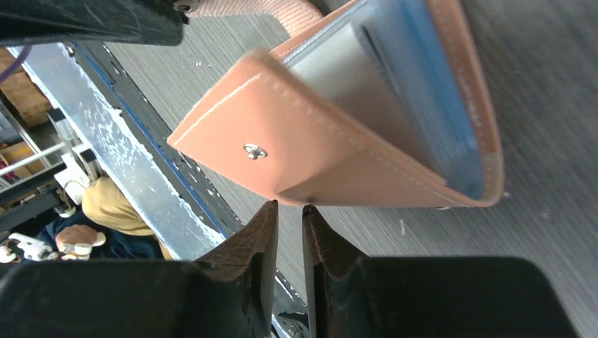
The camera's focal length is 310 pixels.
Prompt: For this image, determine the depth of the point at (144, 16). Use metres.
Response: Its depth is about 0.08m.

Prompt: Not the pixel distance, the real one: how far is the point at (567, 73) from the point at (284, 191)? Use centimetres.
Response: Looks like 9cm.

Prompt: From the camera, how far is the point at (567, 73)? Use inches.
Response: Approximately 3in.

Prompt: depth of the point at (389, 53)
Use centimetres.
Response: Close to 8cm.

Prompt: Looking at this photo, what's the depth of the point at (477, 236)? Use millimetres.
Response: 117mm from the camera.

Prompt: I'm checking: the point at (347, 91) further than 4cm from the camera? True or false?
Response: True.

